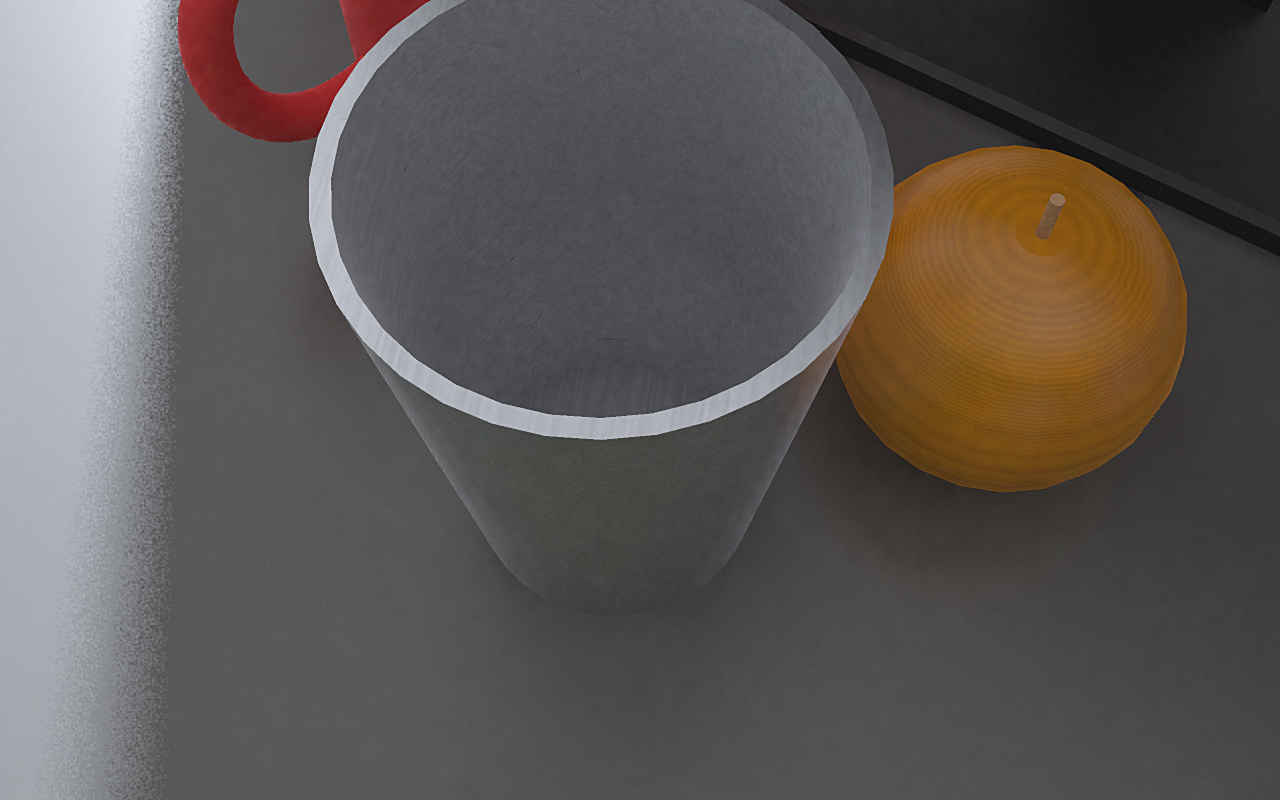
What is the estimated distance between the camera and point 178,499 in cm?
29.5

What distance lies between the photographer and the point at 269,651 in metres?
0.281

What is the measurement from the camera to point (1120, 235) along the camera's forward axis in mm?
254

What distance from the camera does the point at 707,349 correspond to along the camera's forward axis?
0.287 meters

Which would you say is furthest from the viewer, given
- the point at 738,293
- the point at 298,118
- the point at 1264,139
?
the point at 1264,139

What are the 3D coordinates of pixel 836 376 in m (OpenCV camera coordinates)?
(0.041, -0.005, 0.307)

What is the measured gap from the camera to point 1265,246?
31.8 centimetres

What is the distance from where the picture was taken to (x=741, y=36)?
22.1cm

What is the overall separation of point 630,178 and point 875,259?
7.2cm

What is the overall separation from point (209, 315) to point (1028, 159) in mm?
171

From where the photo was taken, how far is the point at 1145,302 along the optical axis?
0.828 feet

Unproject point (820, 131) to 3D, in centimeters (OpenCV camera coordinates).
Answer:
(2.7, -4.0, 21.8)

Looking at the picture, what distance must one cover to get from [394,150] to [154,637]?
11.7 centimetres

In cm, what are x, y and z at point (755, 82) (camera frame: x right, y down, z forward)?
(1.8, -4.9, 22.6)

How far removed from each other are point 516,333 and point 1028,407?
0.316 ft

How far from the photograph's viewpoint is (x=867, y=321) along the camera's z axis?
263 millimetres

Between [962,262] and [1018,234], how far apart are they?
0.035 feet

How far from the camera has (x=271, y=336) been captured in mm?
312

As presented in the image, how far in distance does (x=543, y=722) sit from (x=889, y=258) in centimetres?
10.6

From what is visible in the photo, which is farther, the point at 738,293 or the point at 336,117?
the point at 738,293

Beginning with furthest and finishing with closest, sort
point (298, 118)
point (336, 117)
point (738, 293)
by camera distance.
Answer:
point (298, 118) > point (738, 293) > point (336, 117)

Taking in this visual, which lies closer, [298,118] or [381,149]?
[381,149]
